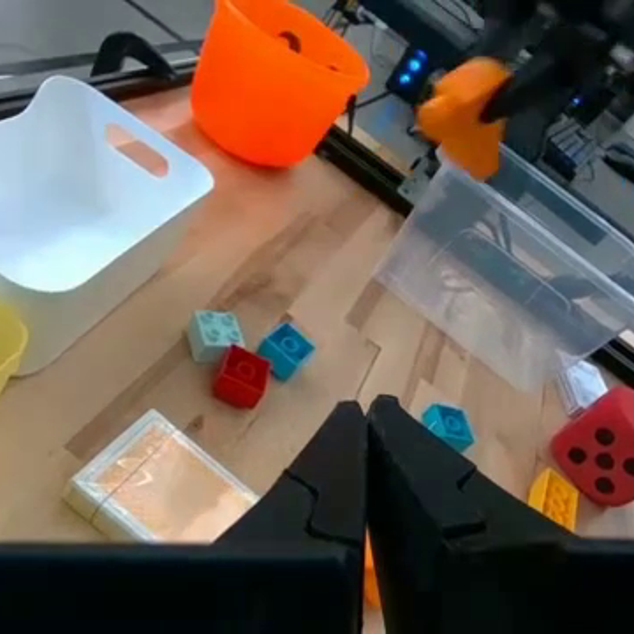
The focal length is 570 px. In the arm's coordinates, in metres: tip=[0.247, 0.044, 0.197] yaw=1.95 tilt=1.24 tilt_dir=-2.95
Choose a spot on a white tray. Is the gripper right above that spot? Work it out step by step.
White tray: pixel (16, 199)
Where the gripper would land: below the picture
Gap right in the picture: about -0.136 m
Gap up in the picture: about 0.295 m
Picture right, in the arm's axes = (cos(yaw), sin(yaw)) = (cos(1.95), sin(1.95)) = (-0.370, 0.929)
Picture up, in the arm's axes = (-sin(yaw), cos(yaw)) = (-0.929, -0.370)
Move = gap right * picture right + gap up * picture up = -0.136 * (-0.370, 0.929) + 0.295 * (-0.929, -0.370) = (-0.224, -0.235) m
Target = tip + move = (0.247, 0.044) + (-0.224, -0.235) = (0.023, -0.191) m
Distance to move = sqrt((-0.224)^2 + (-0.235)^2) = 0.325 m
Lined up (within 0.02 m)? 0.325 >= 0.02, so no
